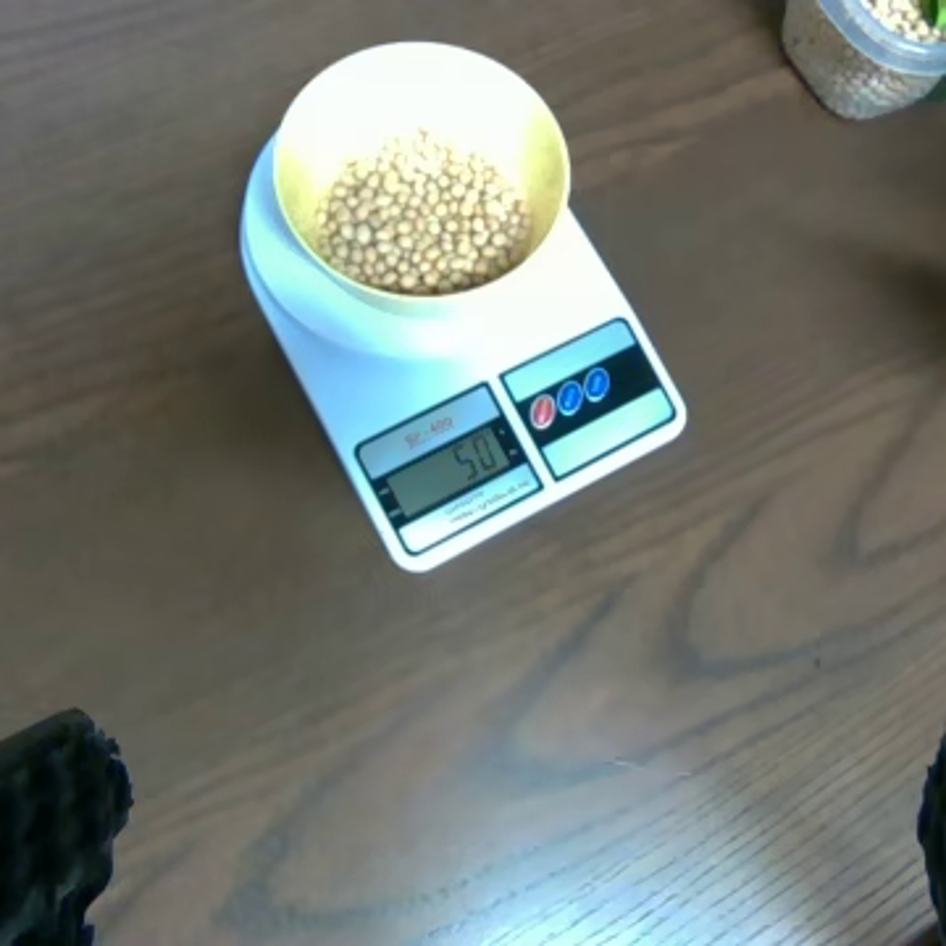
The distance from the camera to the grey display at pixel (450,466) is 38 centimetres.
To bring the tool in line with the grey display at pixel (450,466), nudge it left.
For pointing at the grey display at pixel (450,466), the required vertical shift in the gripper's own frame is down.
